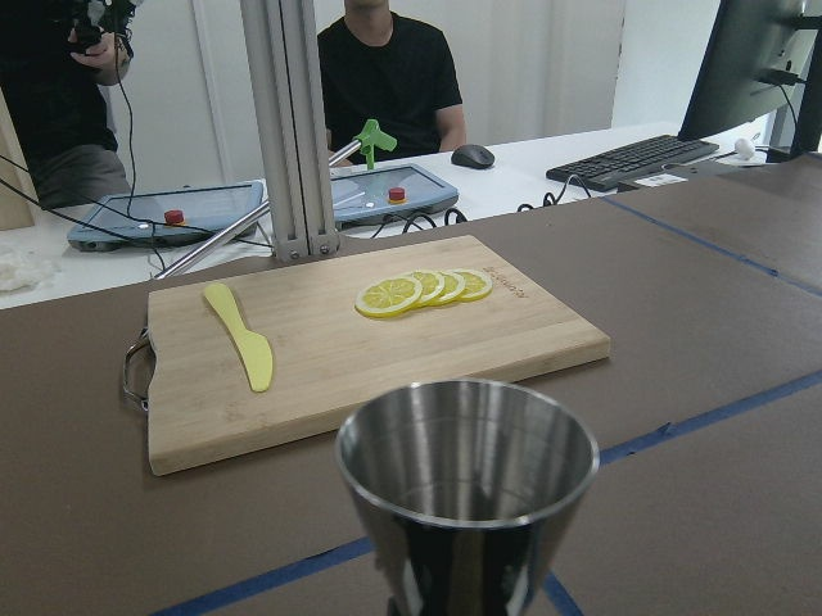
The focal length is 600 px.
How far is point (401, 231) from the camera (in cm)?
96.7
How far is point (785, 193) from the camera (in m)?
0.79
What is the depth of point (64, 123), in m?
1.28
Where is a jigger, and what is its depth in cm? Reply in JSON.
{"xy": [469, 474], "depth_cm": 14.4}
